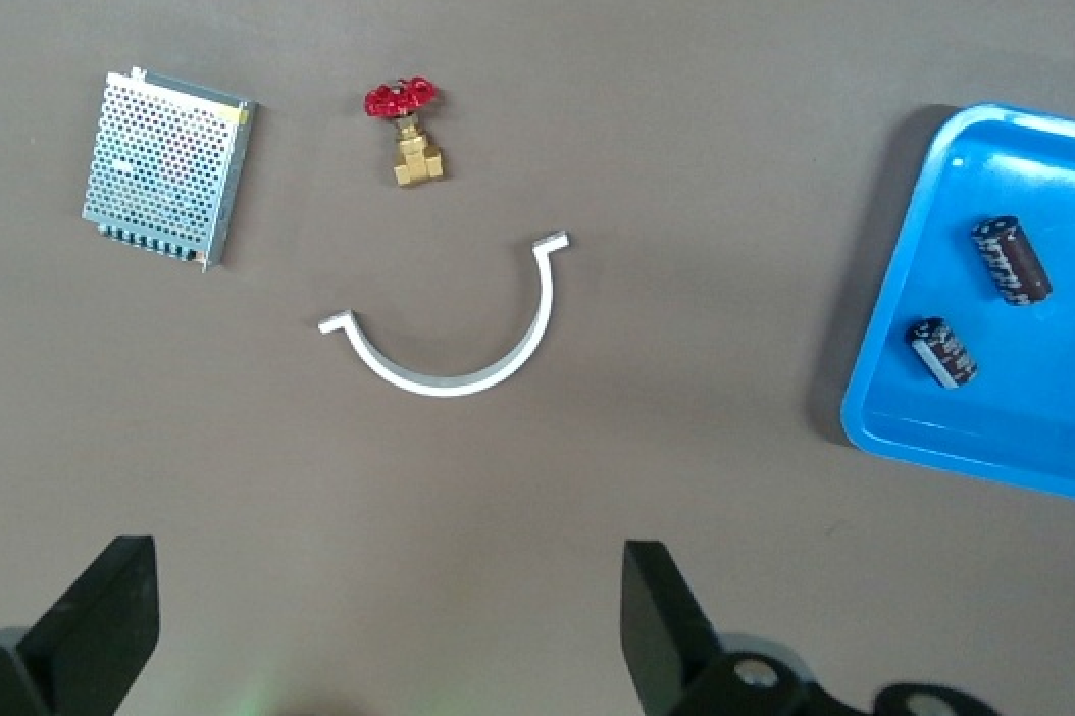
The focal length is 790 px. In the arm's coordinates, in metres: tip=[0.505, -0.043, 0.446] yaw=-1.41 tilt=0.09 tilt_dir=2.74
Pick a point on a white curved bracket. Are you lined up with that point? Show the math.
White curved bracket: at (484, 378)
Spot straight below the gripper: (455, 267)
Error right in the picture ≈ 0.022 m
Error up in the picture ≈ -0.083 m
Picture right, in the arm's axes = (cos(yaw), sin(yaw)) = (cos(-1.41), sin(-1.41)) = (0.160, -0.987)
Picture up, in the arm's axes = (-sin(yaw), cos(yaw)) = (0.987, 0.160)
Move = error right × picture right + error up × picture up = 0.022 × (0.160, -0.987) + (-0.083) × (0.987, 0.160) = (-0.078, -0.035) m
Goal = tip + move = (0.505, -0.043) + (-0.078, -0.035) = (0.427, -0.078) m
Length of the move = √((-0.078)² + (-0.035)²) = 0.085 m
Lined up (within 0.02 m)? 0.085 ≥ 0.02, so no
